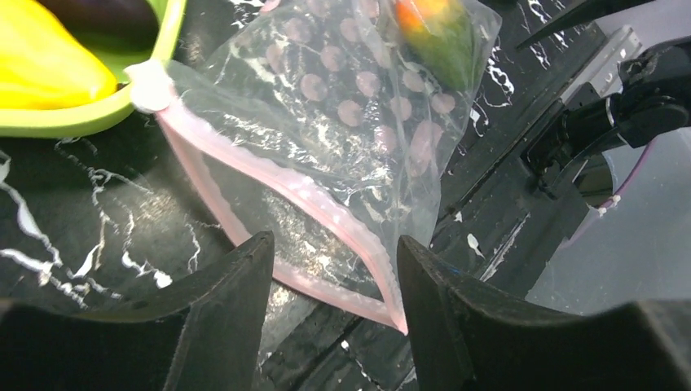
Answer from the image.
Q: Tell me if pixel [182, 129] is farther away than pixel [302, 53]. Return a boolean.
A: false
Q: Please report the distance between the lens and pixel [316, 18].
A: approx. 33 centimetres
Q: depth from camera for pixel [301, 375]
A: approx. 26 centimetres
Q: is pixel [28, 274] behind pixel [433, 303] depth-wise
Return a boolean.
A: true
Q: i need the depth for pixel [486, 267]
A: approx. 36 centimetres
